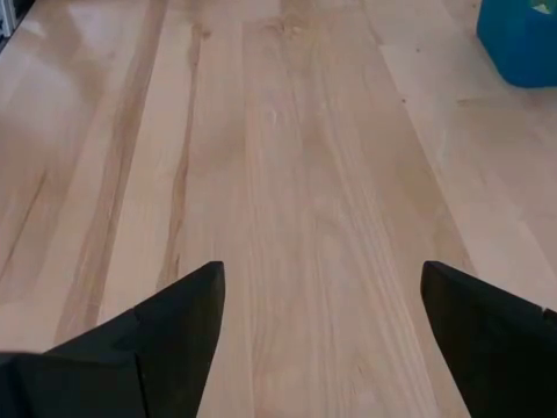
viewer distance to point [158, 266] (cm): 24.7
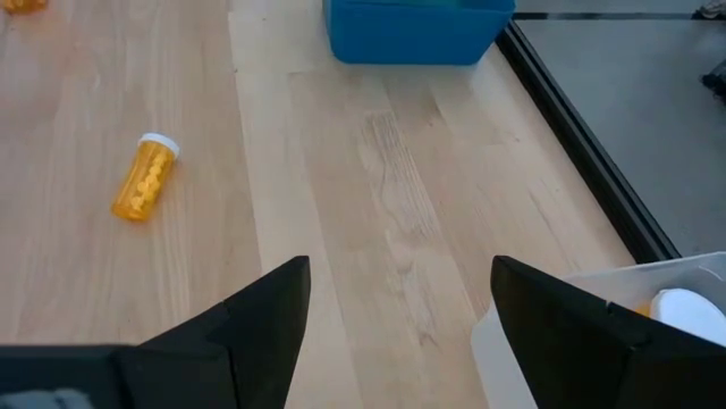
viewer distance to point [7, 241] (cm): 23.6
